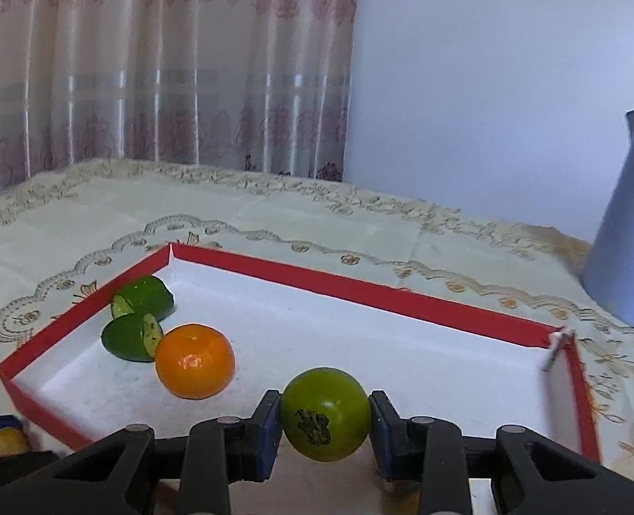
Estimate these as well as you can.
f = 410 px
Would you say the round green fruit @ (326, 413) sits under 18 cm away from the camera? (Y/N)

Y

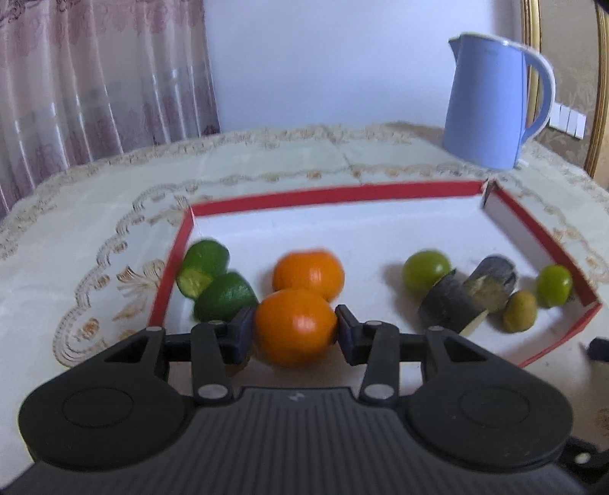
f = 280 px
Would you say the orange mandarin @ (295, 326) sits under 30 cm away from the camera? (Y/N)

Y

